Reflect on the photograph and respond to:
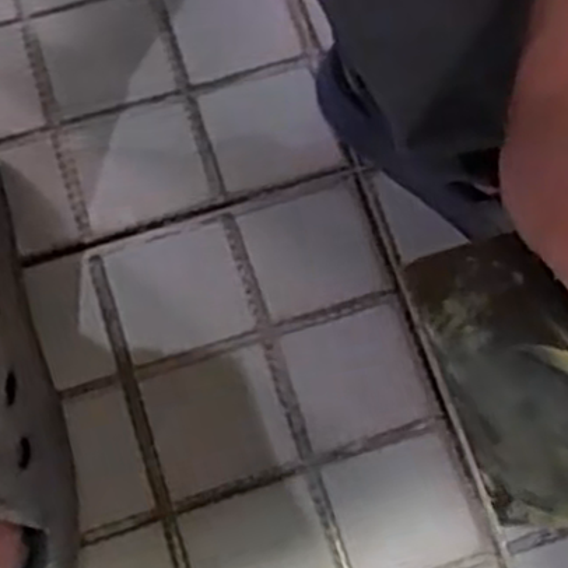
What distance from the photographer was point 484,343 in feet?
1.258

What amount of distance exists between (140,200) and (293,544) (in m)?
0.206

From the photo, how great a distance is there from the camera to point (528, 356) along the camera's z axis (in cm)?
38.1

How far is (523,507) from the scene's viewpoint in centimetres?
35.6

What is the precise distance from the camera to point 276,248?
542mm

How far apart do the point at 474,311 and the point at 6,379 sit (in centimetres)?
23.4

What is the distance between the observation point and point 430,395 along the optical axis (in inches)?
19.80

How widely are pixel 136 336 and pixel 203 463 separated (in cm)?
7.8

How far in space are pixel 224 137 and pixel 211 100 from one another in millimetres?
25

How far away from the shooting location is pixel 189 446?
0.506 metres

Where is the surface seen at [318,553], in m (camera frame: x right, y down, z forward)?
(0.017, 0.133, 0.478)

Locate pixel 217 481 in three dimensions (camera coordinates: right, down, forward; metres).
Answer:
(-0.033, 0.100, 0.498)

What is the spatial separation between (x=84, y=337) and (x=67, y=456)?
0.214ft

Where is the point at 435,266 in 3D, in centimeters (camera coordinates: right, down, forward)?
(6.1, -0.7, 39.4)

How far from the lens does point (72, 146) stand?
0.579 m

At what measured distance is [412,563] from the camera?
472 millimetres

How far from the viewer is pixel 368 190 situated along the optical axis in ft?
1.813
